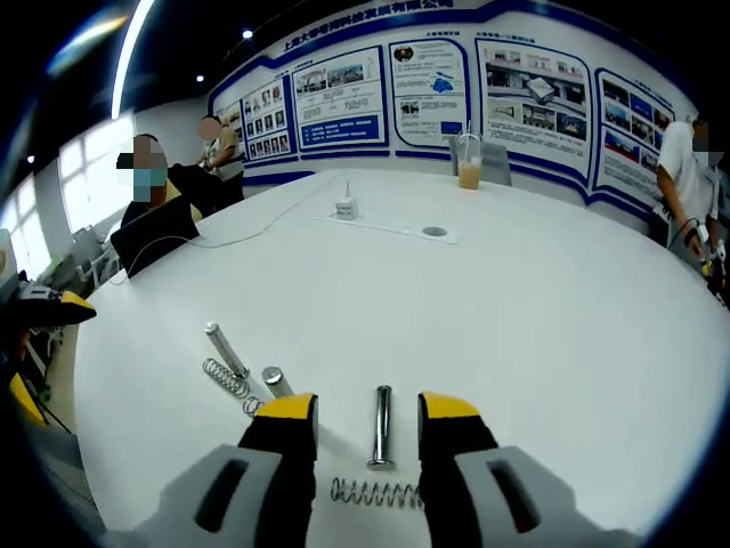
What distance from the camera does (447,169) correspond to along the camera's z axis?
1855 mm

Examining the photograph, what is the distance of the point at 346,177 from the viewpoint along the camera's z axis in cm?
85.9

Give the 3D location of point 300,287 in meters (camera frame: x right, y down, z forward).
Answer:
(-0.082, 0.006, 0.278)

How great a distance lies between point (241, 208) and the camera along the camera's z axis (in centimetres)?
64.2

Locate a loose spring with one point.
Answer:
[376,494]

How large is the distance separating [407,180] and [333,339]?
68.0 centimetres

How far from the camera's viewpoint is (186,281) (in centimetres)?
31.2

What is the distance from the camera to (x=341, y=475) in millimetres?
111

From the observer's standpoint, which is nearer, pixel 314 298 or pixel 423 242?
pixel 314 298

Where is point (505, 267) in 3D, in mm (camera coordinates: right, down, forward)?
(185, -20, 287)

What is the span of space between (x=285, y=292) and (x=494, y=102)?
2.039 m

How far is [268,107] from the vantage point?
2.330 m

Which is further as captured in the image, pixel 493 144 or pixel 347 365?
pixel 493 144

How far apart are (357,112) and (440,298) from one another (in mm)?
2369

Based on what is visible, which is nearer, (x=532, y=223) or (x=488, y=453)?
(x=488, y=453)

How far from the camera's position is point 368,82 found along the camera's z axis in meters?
1.665

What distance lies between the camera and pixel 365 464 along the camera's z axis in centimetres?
11.7

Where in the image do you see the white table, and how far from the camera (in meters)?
(548, 309), 0.212 meters

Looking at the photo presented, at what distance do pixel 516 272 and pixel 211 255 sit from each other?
1.660ft
